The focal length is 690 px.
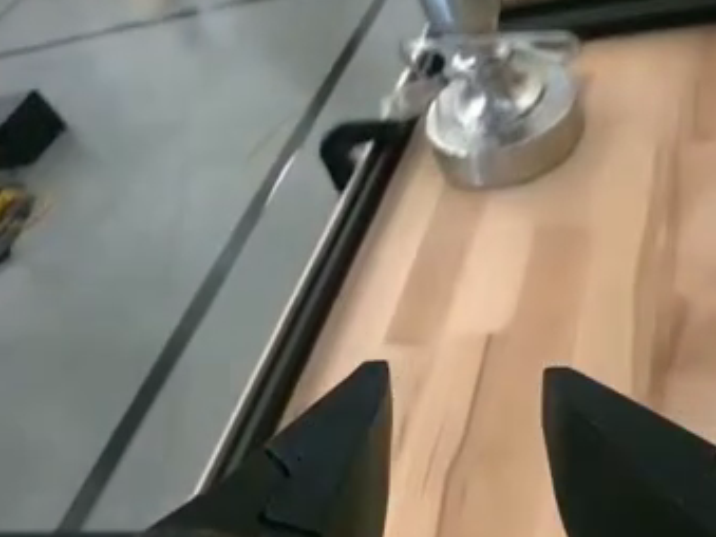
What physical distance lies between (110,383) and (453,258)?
169.6 cm

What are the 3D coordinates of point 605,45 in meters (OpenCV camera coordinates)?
(0.219, -0.197, 0.591)

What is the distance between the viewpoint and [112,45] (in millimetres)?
3831

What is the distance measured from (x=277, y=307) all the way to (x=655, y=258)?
1.528 metres

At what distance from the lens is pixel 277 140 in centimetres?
248.0

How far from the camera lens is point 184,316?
2.039 m

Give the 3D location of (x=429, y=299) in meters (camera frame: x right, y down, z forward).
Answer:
(0.051, 0.022, 0.480)

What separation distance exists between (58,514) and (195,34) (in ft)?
8.161

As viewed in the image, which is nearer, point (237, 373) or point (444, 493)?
point (444, 493)

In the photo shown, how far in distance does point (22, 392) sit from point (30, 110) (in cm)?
162.4

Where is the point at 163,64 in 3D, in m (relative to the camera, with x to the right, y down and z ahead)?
(-0.933, -0.986, 3.378)

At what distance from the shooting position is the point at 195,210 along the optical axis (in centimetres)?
239.8

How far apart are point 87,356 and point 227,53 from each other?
1.651 m

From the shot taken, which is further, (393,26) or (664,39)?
(393,26)

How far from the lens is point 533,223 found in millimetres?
487

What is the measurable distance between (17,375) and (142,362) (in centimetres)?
49.5

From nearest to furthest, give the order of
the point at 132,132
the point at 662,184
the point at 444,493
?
the point at 444,493, the point at 662,184, the point at 132,132

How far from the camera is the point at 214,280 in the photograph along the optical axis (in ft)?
6.884

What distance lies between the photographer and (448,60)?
516 mm

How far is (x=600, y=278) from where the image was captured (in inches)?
16.93

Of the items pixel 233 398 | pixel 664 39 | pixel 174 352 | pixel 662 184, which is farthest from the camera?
pixel 174 352

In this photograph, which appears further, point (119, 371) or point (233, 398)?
point (119, 371)

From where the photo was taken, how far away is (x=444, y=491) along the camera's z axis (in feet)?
1.241
